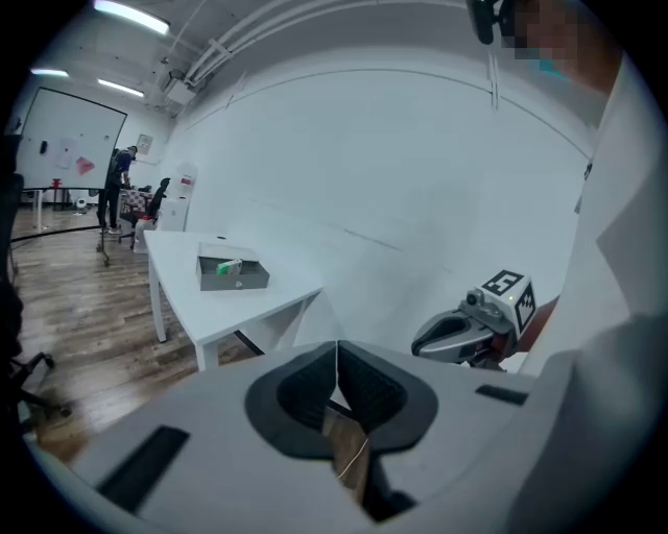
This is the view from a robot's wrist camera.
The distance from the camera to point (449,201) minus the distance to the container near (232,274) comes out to 0.11m.
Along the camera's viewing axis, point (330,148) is 0.74m out.
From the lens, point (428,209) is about 0.60m away.
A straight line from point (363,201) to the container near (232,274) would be 0.62m long.
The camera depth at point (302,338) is 0.87m.
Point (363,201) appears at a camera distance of 0.70m.
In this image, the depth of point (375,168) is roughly 0.66m.
